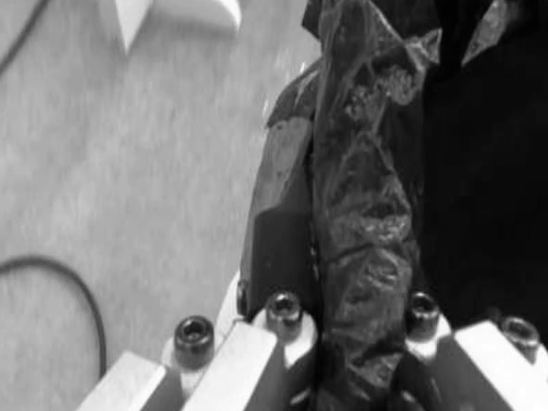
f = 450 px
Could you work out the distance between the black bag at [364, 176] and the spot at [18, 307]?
approx. 50.8 cm
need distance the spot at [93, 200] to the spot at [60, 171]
approx. 6.0 cm
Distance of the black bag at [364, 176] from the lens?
approx. 10.4 cm
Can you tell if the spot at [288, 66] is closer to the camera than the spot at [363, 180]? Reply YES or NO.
NO
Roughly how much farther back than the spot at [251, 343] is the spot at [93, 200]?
approx. 48.3 cm
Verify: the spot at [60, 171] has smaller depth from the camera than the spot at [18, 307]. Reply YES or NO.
NO
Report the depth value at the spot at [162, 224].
approx. 56.1 cm
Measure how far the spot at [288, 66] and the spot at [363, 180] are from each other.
approx. 61.0 cm
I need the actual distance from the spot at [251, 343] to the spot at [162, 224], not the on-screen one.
approx. 49.1 cm
